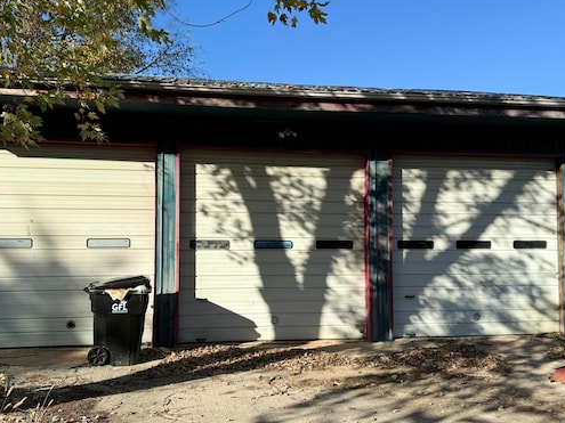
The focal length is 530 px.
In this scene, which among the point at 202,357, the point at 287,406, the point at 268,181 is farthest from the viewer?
the point at 268,181

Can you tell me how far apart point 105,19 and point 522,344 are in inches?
292

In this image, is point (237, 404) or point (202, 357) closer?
point (237, 404)

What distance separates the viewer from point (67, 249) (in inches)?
309

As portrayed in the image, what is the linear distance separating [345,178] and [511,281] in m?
3.34

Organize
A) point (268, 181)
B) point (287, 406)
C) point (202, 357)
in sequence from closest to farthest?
1. point (287, 406)
2. point (202, 357)
3. point (268, 181)

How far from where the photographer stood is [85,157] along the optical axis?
7.97 meters

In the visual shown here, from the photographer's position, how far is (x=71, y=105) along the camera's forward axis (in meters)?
7.22

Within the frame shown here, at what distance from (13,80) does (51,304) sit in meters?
3.75

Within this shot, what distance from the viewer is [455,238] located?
8941mm

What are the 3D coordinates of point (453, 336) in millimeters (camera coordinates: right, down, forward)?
(2824, 2075, 8804)

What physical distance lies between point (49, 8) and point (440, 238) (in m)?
6.63

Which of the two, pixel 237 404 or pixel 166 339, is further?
pixel 166 339

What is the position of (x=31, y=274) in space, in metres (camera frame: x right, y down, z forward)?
(-3.72, 0.93, 7.72)

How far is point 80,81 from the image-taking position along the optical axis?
4805 mm

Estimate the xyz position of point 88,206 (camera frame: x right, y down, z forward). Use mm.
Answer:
(-2946, -69, 7967)

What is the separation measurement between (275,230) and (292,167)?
3.51 ft

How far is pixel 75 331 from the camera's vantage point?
778 centimetres

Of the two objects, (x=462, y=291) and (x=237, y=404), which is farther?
(x=462, y=291)

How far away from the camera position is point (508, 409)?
5.09 m

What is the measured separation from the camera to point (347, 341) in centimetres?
840

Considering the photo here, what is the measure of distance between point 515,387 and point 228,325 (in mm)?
4123

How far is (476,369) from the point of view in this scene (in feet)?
21.7
